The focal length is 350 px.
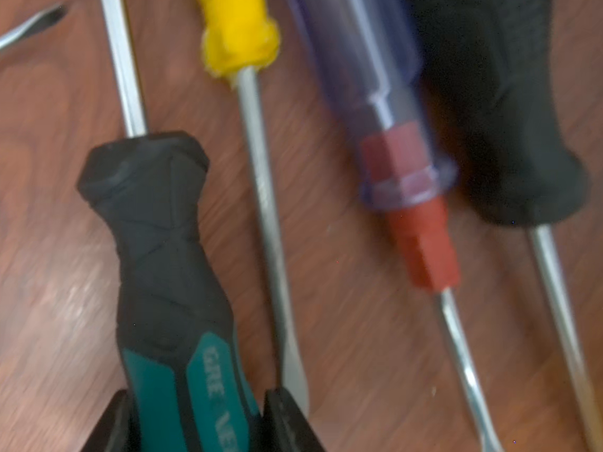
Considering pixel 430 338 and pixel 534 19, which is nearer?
pixel 534 19

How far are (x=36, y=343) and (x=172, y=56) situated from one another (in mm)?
79

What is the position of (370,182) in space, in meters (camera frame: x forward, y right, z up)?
(0.092, 0.015, 0.010)

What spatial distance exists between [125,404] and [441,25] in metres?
0.109

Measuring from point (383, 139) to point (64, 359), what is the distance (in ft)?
0.317

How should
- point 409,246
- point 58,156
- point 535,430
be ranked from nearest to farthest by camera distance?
point 58,156
point 409,246
point 535,430

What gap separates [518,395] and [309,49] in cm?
11.0

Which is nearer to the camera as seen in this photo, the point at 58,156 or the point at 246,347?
the point at 58,156

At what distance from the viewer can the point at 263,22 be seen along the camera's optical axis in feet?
0.251

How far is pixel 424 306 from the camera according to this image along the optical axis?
0.372 ft

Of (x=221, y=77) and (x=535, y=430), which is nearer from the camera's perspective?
(x=221, y=77)

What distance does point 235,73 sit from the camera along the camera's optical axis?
7.9cm

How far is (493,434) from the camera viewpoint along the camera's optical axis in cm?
12.4

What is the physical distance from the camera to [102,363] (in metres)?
0.088

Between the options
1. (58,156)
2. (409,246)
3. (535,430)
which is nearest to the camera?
(58,156)

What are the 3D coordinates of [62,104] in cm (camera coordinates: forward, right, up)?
(7.3, -5.7, 2.7)

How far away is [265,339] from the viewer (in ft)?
0.333

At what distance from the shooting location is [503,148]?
0.094 meters

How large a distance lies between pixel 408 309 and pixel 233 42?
0.082 m

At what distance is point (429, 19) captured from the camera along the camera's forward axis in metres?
0.085

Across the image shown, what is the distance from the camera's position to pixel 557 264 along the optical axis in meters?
0.118

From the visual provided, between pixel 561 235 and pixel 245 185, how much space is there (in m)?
0.089

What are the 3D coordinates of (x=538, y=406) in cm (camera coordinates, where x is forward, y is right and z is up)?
(12.8, 6.6, -4.9)
